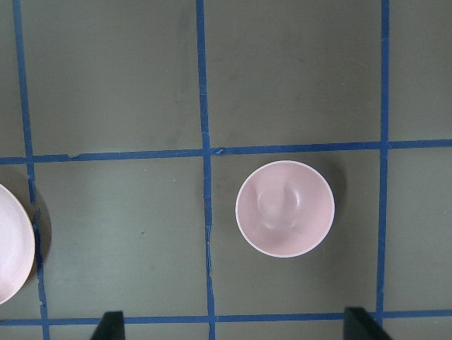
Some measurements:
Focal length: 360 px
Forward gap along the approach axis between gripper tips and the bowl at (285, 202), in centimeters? The bowl at (285, 202): 32.7 cm.
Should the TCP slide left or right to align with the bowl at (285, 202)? Going by the photo, right.
